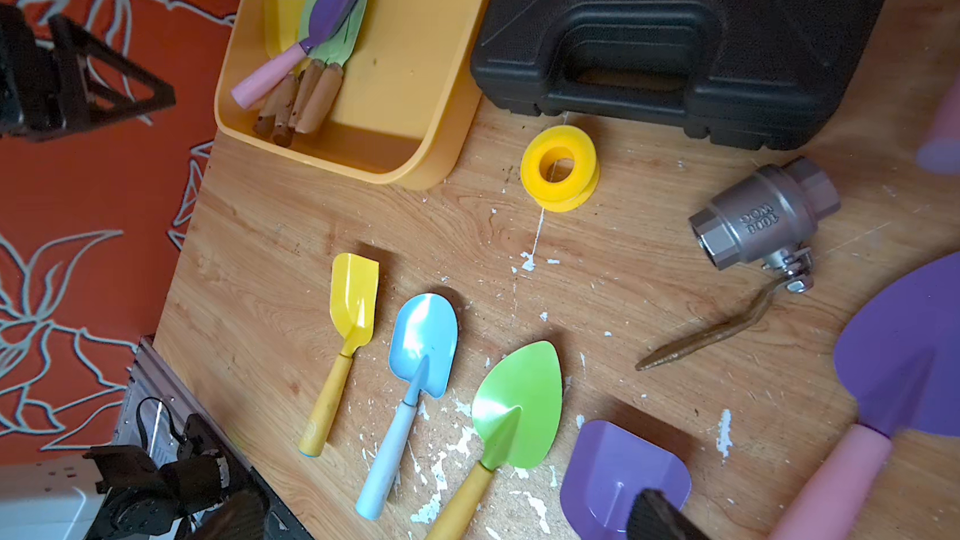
how much further forward from the jaw tips to the metal valve @ column 761, row 219
15.5 cm

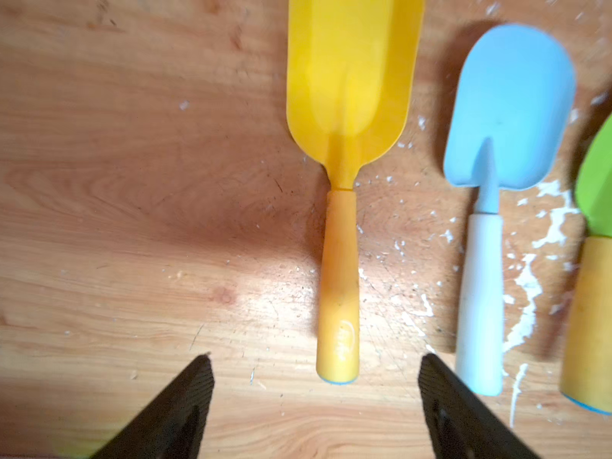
how much further forward from the jaw tips to the yellow shovel @ column 342, row 100
10.3 cm

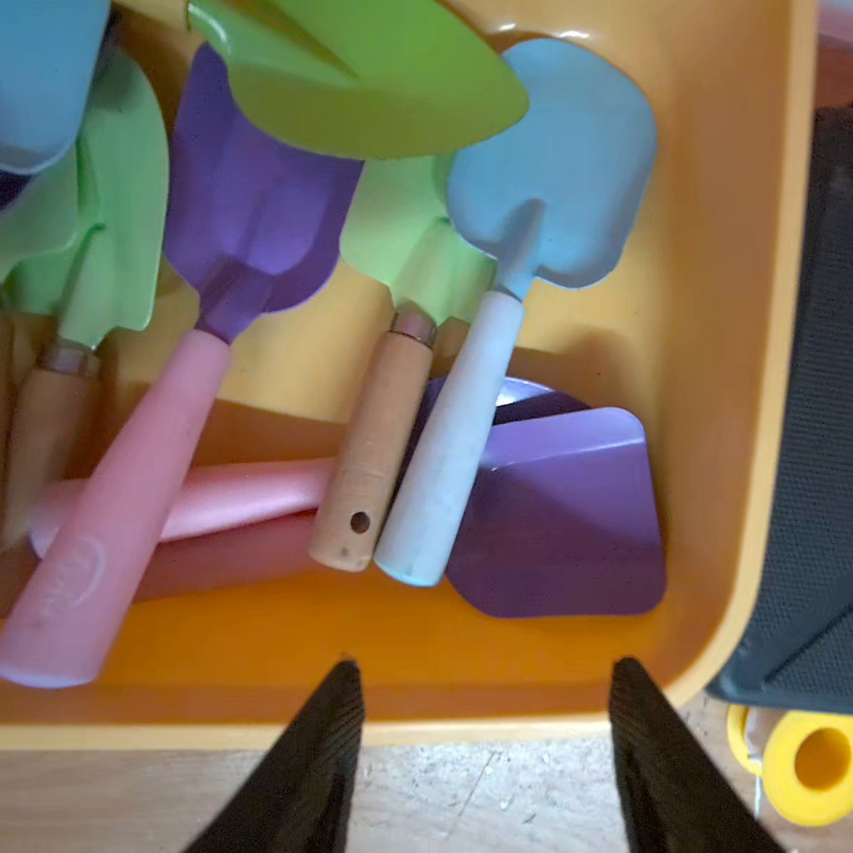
how much further forward from the jaw tips to the shovels @ column 248, row 207
12.6 cm

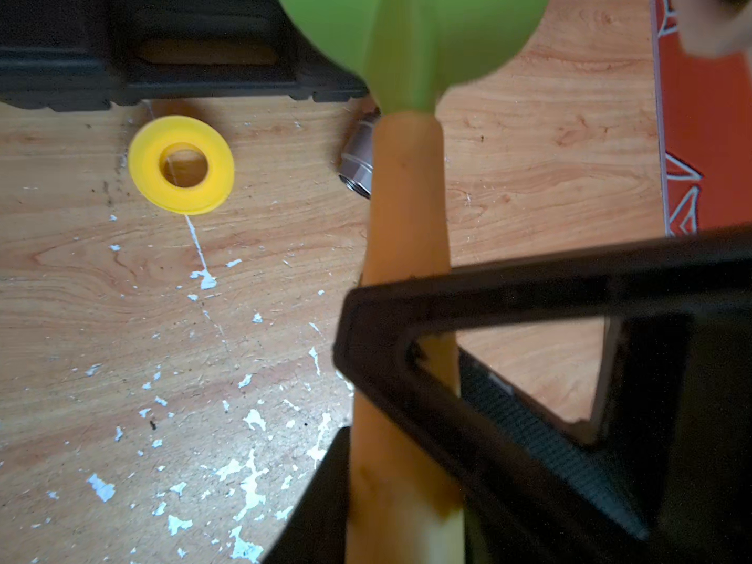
how much further forward from the jaw tips to the black tool case @ column 55, row 20
13.3 cm

